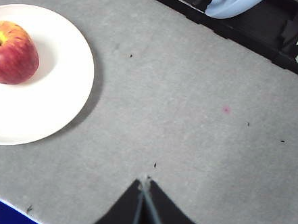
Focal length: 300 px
Question: How far are pixel (73, 38) and pixel (10, 118) from each other?
(A) 28.9 centimetres (B) 14.3 centimetres
Answer: (B)

Question: How far are pixel (283, 95) and pixel (246, 66) from each other?
(A) 2.9 centimetres (B) 6.9 centimetres (C) 4.5 centimetres
Answer: (B)

Question: How far are pixel (256, 220) and pixel (296, 52) from each other?
(A) 25.1 centimetres (B) 39.8 centimetres
Answer: (A)

Question: Depth reading at pixel (246, 66)?
(A) 17.3 centimetres (B) 47.1 centimetres (C) 77.5 centimetres (D) 28.6 centimetres
Answer: (B)

Question: Depth of pixel (13, 75) from the viewer?
(A) 84.2 centimetres (B) 55.8 centimetres (C) 127.1 centimetres (D) 36.9 centimetres
Answer: (D)

Question: Does pixel (283, 95) appear deeper in the image than pixel (256, 220)?
(A) No (B) Yes
Answer: (B)

